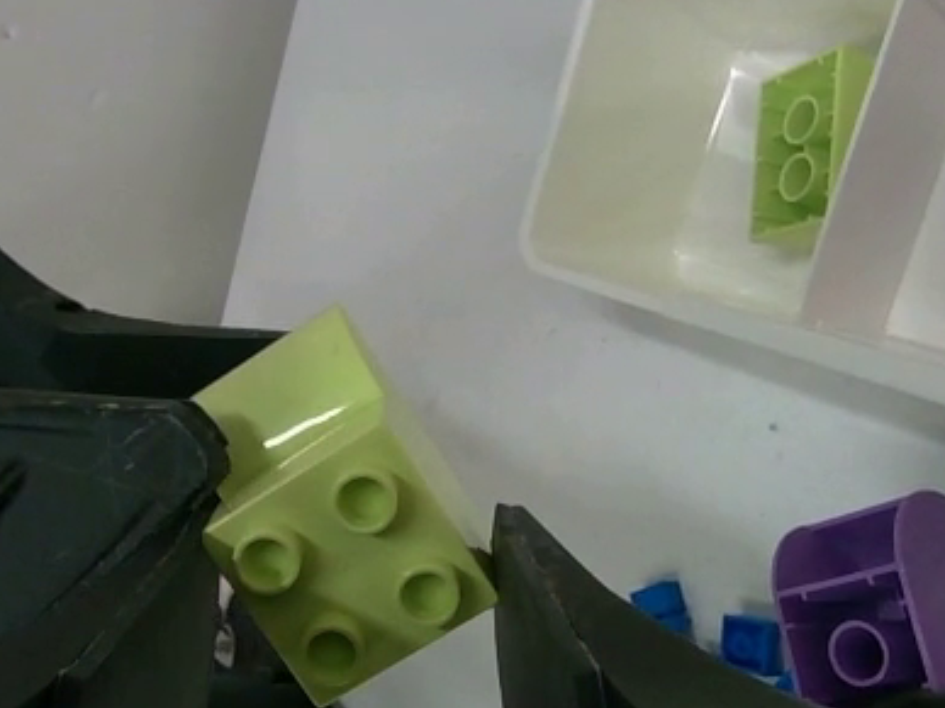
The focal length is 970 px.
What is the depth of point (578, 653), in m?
0.09
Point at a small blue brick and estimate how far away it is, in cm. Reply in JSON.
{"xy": [753, 641], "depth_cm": 27.9}
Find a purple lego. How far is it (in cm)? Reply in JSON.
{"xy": [892, 604], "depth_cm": 19.6}
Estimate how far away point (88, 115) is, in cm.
67.9
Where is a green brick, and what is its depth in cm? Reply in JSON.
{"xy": [812, 103], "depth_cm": 25.9}
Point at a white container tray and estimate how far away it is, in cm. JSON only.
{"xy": [931, 298], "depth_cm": 24.6}
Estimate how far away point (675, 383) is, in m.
0.32
